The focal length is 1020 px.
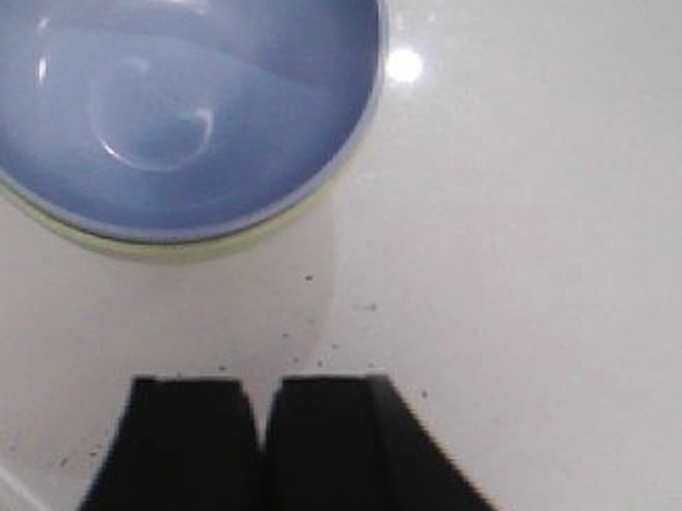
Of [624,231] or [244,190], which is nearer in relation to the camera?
[244,190]

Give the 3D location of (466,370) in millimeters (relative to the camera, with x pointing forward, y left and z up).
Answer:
(344, -41, -37)

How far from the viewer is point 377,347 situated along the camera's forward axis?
34.3 cm

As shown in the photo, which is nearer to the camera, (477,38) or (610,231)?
(610,231)

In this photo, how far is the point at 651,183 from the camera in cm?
37.7

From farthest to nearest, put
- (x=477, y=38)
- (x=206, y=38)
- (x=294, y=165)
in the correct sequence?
(x=477, y=38) > (x=206, y=38) > (x=294, y=165)

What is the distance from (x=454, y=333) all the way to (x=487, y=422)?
0.03 m

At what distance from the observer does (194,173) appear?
341 mm

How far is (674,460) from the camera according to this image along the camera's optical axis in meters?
0.34

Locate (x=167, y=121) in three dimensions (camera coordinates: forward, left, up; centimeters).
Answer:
(34.7, 6.0, 4.6)

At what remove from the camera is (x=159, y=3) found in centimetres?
35.1

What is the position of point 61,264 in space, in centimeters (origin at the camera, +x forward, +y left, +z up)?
(34.1, 9.4, -0.3)

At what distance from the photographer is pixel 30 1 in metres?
0.32

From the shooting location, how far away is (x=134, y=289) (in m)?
0.34

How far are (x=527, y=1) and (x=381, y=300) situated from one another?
13.9cm

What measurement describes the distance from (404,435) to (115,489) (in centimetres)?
2.9

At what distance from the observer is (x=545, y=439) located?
339mm

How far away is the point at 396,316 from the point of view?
0.35m

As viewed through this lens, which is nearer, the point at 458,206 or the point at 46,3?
the point at 46,3

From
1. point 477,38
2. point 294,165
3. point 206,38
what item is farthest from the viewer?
point 477,38

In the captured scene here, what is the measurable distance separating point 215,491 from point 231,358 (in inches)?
9.61

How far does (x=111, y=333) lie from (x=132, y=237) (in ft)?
0.22

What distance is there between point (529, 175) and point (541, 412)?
0.277 ft
